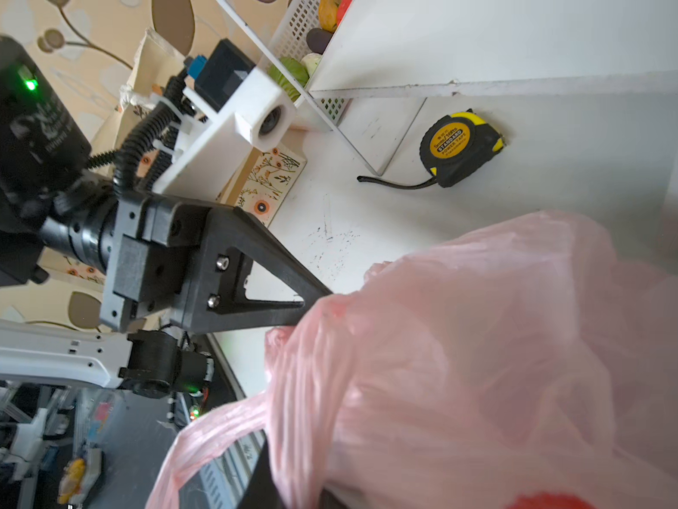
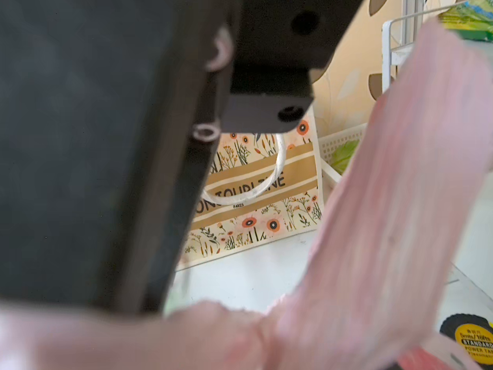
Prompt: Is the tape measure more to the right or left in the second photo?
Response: Right.

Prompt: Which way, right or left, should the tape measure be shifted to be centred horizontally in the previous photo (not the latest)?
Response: Left.

